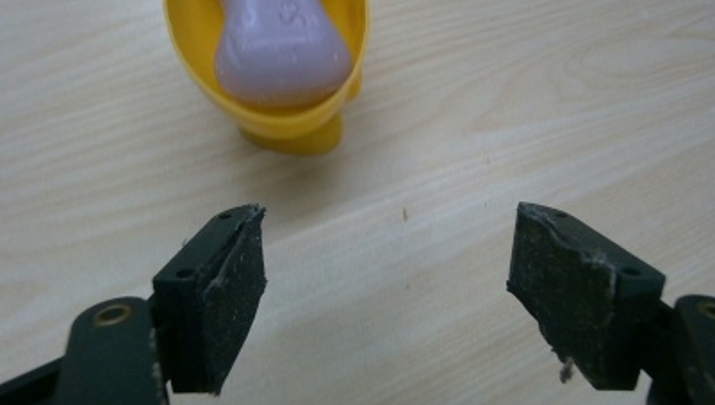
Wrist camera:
**Is the point at (x=273, y=284) further back in the scene than the point at (x=703, y=99)?**
Nope.

**Could you estimate how far the point at (x=25, y=168) is from the camera? Use inches.**
6.5 inches.

**Check: the point at (x=393, y=84) nearer than 10 inches to camera?**
Yep.

**Work out how far the point at (x=166, y=40) is from the camera's viewpoint. Use inches.**
8.0 inches.

**Is the separation between the point at (x=537, y=165) and the camera under 5 inches?**
Nope.

**In this picture, how far from the camera is the point at (x=657, y=241)? Use inches.**
7.1 inches.

